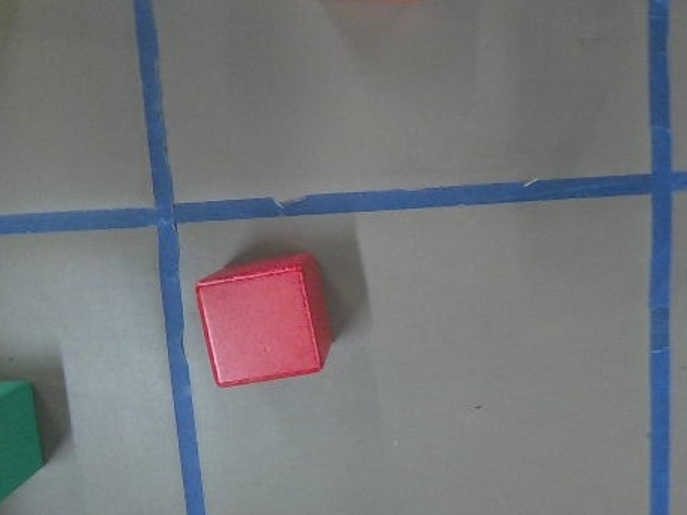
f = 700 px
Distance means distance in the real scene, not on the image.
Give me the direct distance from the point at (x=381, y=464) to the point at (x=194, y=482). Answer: Looks like 10.1 cm.
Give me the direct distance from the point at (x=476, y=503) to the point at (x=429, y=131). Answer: Looks like 19.5 cm.
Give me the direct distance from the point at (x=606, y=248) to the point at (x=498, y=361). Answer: Looks like 7.7 cm.
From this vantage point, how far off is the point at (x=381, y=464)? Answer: Close to 36.3 cm.
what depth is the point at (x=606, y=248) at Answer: Estimated at 34.1 cm.
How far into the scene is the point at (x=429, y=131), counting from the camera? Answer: Approximately 34.0 cm.
